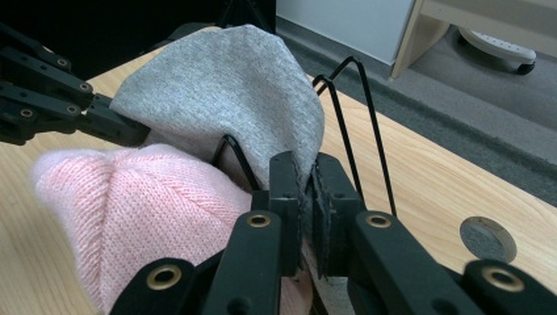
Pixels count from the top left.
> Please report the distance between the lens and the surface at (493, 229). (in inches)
11.3 in
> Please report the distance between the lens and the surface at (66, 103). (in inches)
6.8 in
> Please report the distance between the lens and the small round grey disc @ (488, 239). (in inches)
11.1 in
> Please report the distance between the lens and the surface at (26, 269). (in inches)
10.5 in
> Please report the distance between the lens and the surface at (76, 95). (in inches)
7.4 in
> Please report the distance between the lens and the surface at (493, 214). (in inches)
11.6 in
